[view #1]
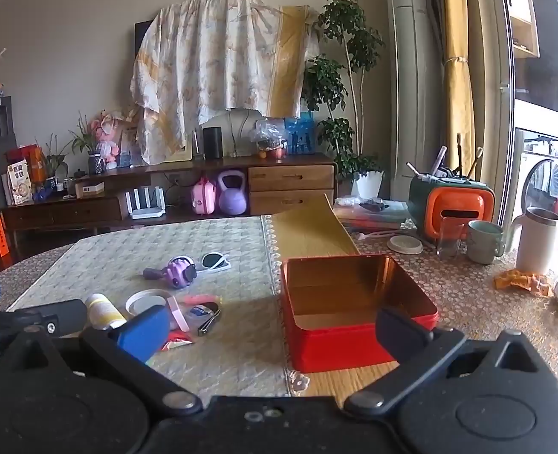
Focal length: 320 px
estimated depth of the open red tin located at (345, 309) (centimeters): 48
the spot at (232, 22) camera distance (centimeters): 171
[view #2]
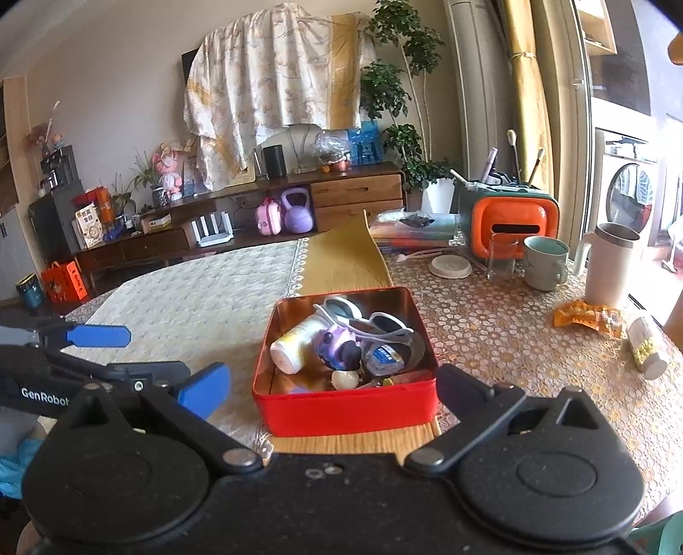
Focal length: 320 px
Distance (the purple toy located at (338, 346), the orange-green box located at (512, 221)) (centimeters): 41
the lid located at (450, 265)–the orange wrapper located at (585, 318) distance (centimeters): 28
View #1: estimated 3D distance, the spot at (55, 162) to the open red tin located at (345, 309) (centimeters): 250
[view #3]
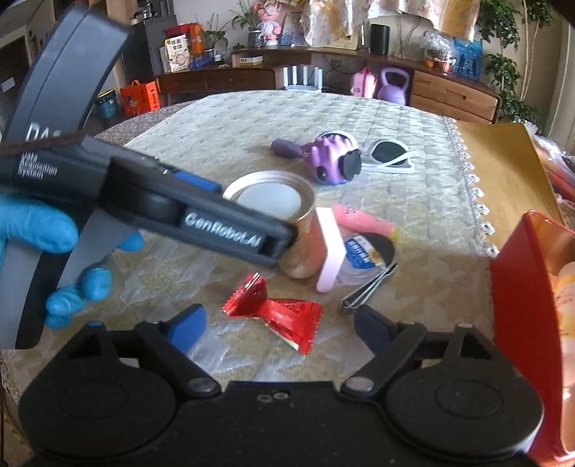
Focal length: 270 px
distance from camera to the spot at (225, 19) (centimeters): 153
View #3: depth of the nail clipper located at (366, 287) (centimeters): 17
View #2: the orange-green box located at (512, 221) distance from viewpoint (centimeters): 51
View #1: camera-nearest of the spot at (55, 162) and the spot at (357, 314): spot at (357, 314)
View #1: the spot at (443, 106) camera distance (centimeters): 158
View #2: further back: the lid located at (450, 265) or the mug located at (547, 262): lid
